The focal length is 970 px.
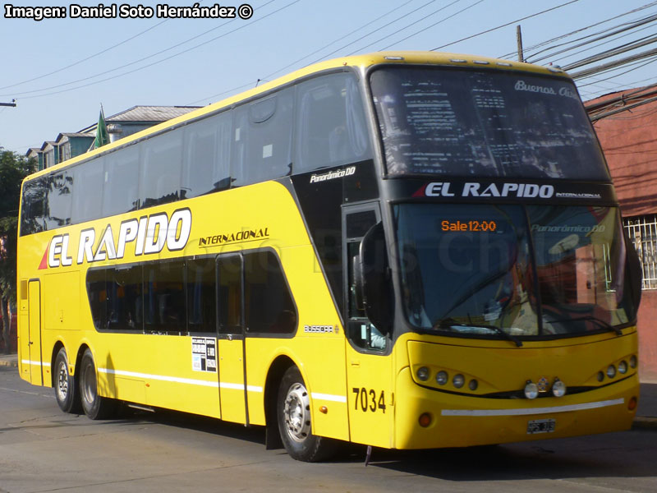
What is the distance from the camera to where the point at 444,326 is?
8.42 m

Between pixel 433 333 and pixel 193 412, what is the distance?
5.16 meters

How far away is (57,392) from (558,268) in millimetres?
11171

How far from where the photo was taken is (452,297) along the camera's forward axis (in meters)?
8.50

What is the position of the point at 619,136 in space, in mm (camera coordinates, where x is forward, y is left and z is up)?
(18500, -5554, 2092)

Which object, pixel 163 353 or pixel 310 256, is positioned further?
pixel 163 353

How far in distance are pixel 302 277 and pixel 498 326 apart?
7.74 ft

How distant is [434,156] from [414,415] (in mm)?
2339

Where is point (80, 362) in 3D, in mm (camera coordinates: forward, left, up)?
(16406, 4203, -1966)

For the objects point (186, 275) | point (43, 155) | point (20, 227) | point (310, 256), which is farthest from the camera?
point (43, 155)

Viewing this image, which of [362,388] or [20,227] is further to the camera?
[20,227]

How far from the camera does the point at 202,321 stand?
12.3 m

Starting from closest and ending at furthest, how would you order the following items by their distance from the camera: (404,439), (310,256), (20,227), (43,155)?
(404,439), (310,256), (20,227), (43,155)

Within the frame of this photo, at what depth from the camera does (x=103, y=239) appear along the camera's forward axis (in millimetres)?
15453

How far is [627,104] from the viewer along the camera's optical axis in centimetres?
1817

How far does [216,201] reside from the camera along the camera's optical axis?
12062 mm

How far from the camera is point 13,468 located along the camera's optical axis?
10359mm

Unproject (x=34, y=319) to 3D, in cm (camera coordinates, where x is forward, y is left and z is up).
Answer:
(1828, 553, -137)

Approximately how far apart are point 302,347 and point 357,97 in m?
2.65

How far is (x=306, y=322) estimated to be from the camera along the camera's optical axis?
999cm

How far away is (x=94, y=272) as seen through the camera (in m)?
15.7

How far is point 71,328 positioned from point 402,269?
9691mm

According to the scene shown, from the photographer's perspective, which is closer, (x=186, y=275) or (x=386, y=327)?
(x=386, y=327)
